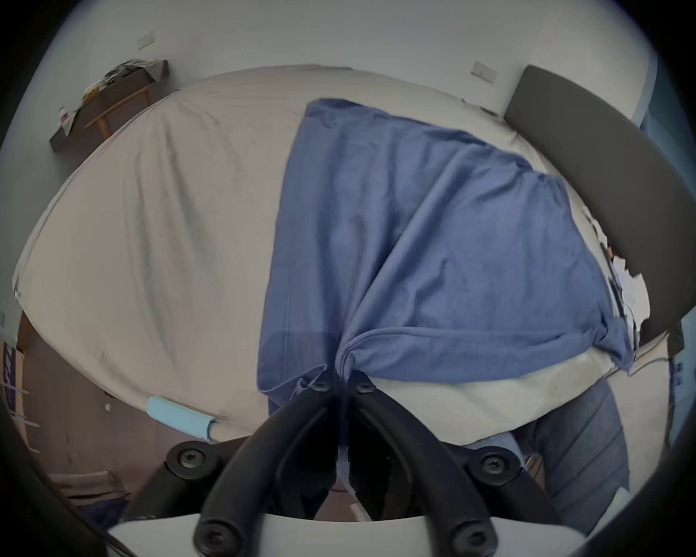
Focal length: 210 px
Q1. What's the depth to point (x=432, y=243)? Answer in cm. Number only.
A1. 20.4

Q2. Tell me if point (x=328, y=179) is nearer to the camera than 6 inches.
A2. no

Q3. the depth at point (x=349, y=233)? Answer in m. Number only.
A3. 0.197

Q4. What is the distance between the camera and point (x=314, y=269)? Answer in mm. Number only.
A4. 170

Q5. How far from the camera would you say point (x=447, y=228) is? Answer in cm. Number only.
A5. 21.7

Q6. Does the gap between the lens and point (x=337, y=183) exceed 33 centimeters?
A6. no

